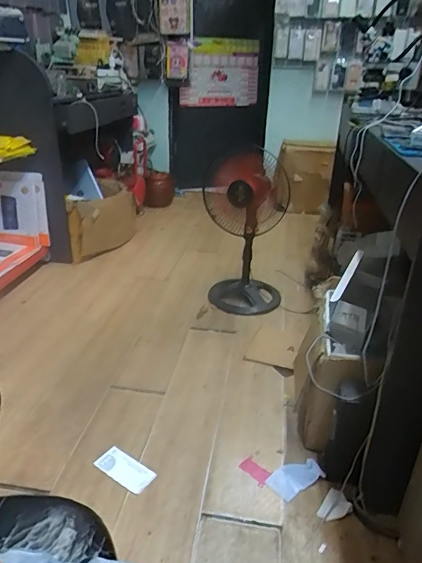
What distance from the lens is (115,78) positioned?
2591mm

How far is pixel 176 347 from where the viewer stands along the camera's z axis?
168.9cm

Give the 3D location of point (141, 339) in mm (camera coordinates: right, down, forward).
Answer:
(-297, 248, 1837)

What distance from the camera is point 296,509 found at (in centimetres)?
103.0

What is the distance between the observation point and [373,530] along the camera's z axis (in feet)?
3.272

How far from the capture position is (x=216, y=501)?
3.405 ft

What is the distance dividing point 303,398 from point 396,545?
0.370 meters

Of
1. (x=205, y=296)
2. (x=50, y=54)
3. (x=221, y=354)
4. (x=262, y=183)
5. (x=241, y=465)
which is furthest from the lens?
(x=50, y=54)

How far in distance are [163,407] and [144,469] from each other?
241 millimetres

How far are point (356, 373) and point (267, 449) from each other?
334 millimetres

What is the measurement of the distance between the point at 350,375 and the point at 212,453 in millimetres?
432

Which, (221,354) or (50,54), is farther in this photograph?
(50,54)

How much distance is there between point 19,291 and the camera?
2127mm

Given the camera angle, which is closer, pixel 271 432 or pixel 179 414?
pixel 271 432

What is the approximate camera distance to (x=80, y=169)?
2.506m

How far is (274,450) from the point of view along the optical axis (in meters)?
1.176

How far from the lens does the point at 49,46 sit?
98.45 inches

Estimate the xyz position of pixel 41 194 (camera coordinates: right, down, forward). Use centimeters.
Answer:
(-82.1, -41.9, 208.5)

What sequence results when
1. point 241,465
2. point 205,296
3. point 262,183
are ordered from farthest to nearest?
1. point 205,296
2. point 262,183
3. point 241,465

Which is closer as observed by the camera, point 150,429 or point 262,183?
point 150,429

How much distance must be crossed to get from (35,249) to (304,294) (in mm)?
1330

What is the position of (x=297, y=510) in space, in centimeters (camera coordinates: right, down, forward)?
(20.7, 54.6, 102.8)

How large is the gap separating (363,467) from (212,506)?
1.220 ft
